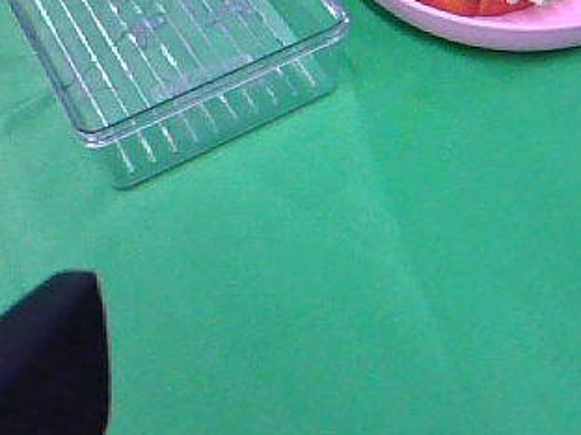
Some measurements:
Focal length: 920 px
From the viewpoint of this photo, the surface at (x=360, y=369) is 384mm away.
The surface at (x=252, y=114) has a depth from the camera of 447mm.
From where the picture was taken, the surface at (x=99, y=184) is about 443mm away.
